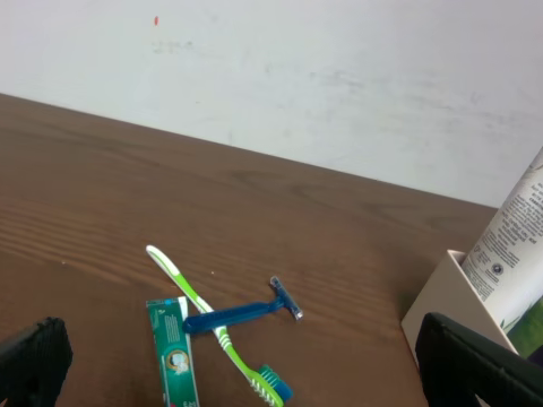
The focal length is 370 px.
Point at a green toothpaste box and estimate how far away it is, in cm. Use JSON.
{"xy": [167, 310], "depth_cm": 29.3}
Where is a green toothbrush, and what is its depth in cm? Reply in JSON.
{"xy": [258, 378], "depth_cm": 25.9}
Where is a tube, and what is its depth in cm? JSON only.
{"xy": [537, 236], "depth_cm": 24.1}
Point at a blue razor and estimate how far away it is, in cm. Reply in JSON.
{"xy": [203, 322], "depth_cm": 28.5}
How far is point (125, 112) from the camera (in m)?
0.618
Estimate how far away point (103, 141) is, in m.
0.546
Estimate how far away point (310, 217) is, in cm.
47.9
